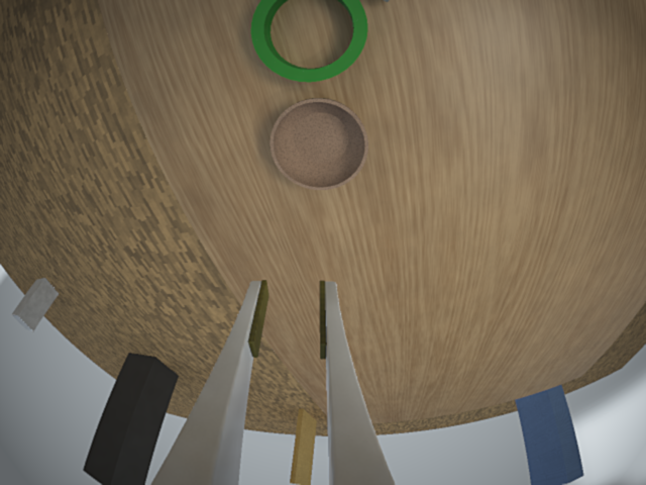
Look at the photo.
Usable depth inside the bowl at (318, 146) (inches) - 1.0 inches
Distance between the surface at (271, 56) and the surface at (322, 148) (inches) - 4.2 inches
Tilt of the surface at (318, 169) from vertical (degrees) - 52°
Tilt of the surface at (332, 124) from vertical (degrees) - 90°
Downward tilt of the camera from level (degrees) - 51°
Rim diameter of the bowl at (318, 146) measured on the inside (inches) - 3.4 inches
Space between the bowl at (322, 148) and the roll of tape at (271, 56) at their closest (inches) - 0.6 inches
